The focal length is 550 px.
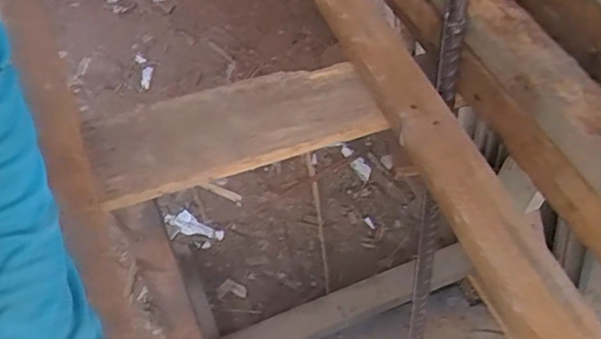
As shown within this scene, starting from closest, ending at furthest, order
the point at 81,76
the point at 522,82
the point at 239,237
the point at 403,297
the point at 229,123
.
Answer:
the point at 522,82, the point at 229,123, the point at 403,297, the point at 239,237, the point at 81,76

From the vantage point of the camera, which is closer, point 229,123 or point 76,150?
point 76,150

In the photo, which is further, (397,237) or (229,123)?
(397,237)

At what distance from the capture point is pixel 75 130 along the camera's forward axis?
605 millimetres

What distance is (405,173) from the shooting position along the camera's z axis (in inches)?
57.99

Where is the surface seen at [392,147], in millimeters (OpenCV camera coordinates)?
(244, -59, 1459)

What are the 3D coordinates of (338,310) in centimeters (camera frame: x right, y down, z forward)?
(8.3, 30.4, 118.8)

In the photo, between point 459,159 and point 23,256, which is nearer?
point 23,256

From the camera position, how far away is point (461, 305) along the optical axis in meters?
1.281

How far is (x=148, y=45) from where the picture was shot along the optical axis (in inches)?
71.82

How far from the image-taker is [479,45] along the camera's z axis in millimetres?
609

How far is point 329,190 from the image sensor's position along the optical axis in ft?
4.930

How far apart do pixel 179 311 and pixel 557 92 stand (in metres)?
0.597

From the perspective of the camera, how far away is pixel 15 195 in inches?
14.11

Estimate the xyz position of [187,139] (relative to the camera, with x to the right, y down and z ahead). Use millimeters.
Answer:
(-130, -35, 636)

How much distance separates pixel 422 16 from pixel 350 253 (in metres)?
0.832

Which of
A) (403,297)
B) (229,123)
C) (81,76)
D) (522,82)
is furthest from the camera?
(81,76)

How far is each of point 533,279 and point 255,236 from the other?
0.979m

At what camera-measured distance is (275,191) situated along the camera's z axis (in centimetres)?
145.5

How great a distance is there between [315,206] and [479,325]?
19.52 inches

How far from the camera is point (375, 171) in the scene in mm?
1521

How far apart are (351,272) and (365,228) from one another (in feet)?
0.393

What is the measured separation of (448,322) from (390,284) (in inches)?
6.97
